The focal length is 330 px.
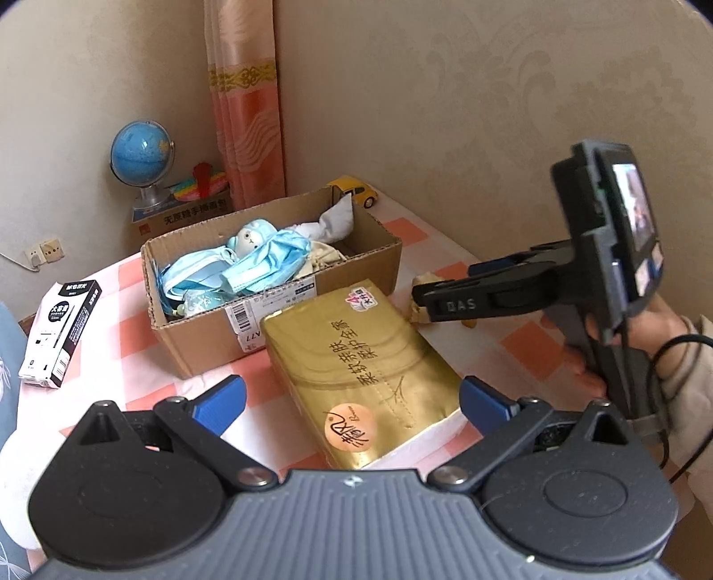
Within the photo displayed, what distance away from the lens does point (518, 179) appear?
30.0 centimetres

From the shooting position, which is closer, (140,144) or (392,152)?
(392,152)

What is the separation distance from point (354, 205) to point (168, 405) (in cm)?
30.0

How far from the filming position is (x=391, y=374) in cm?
20.1

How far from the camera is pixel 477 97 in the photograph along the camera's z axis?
296 millimetres

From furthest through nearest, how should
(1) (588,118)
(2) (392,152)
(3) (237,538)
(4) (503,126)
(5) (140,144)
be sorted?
(5) (140,144) → (2) (392,152) → (4) (503,126) → (1) (588,118) → (3) (237,538)

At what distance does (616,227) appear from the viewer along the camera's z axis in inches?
4.57

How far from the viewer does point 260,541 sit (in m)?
0.042

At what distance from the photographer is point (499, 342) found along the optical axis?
292 millimetres

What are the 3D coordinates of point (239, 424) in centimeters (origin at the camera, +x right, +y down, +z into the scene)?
(-8.7, 9.5, 23.5)

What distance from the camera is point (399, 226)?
433mm

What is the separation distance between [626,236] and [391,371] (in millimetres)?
155

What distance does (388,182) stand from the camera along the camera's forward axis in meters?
0.498

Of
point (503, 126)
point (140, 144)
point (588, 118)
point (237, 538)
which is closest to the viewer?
point (237, 538)

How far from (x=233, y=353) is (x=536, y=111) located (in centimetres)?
36.0

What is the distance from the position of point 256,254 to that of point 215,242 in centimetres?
8.3

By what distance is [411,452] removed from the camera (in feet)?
0.601

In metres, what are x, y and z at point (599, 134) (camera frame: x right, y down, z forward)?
(0.213, -0.144, 0.201)

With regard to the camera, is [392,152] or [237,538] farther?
[392,152]

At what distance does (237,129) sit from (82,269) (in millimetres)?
878

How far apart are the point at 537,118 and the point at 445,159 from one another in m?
0.145

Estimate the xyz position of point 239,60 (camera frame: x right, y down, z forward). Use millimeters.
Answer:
(-260, -550, 581)

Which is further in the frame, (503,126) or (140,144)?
(140,144)
